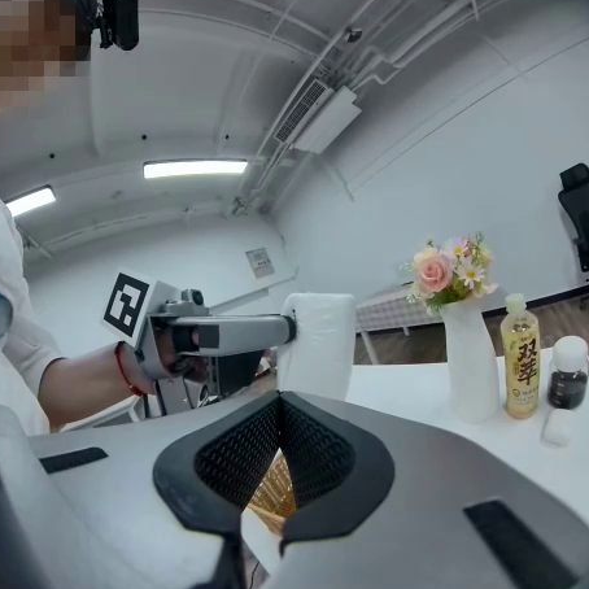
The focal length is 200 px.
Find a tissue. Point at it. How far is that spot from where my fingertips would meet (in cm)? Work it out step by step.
Where the fingertips would meet: at (269, 386), depth ≈ 10.7 cm
Tissue: at (314, 366), depth ≈ 14.4 cm
Forward = object depth - fingertip depth = 14.4 - 10.7 = 3.7 cm
Right of the fingertips ≈ 3.2 cm
Down from the fingertips ≈ 0.2 cm
Total distance = sqrt(forward^2 + right^2 + down^2) = sqrt(3.7^2 + 3.2^2 + 0.2^2) = 4.9 cm
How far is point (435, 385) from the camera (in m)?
0.377
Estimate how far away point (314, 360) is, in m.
0.144
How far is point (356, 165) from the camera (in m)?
2.244
